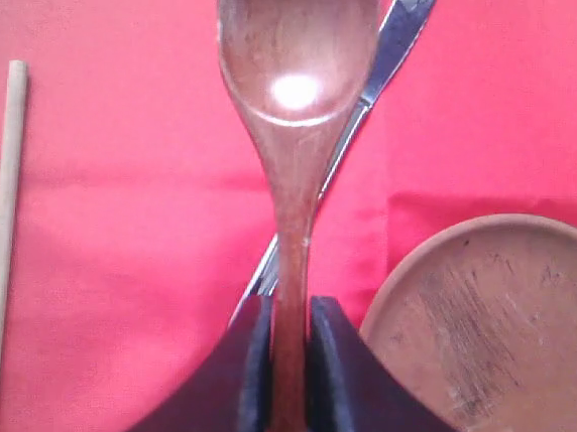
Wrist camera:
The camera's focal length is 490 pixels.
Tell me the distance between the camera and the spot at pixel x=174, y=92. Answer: About 19.7 cm from the camera.
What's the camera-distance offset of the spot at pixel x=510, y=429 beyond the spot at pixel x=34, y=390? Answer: Looks like 3.5 cm.
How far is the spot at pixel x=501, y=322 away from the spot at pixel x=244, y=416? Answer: roughly 17.6 cm
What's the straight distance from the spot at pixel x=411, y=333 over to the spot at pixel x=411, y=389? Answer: Around 2.2 cm, point to point.
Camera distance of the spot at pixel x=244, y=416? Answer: It's 7.0 cm away.
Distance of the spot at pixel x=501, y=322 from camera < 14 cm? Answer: no
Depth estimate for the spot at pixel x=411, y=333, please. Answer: 20.8 cm, roughly.
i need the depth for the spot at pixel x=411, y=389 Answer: It's roughly 20.6 cm from the lens.
